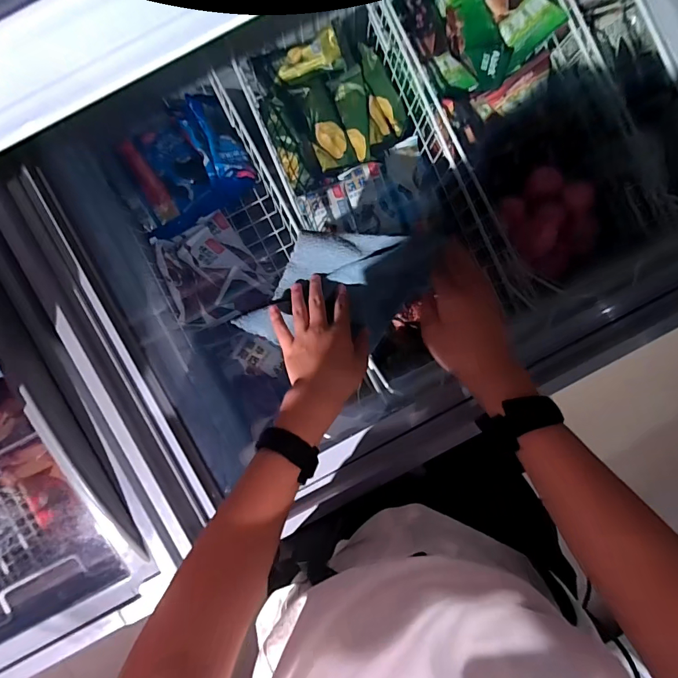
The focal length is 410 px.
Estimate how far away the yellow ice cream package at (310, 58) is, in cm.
72.8
